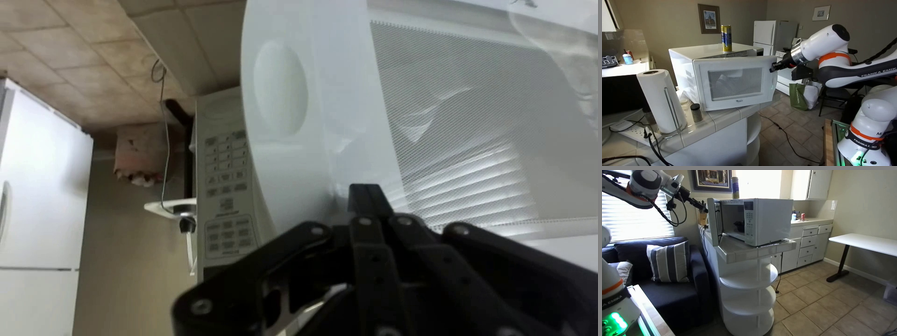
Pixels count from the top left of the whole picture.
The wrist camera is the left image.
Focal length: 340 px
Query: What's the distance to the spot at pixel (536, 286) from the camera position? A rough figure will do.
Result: About 0.1 m.
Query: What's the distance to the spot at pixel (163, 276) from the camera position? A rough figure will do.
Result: About 2.3 m.
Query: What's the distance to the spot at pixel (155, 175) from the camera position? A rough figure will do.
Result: About 2.4 m.
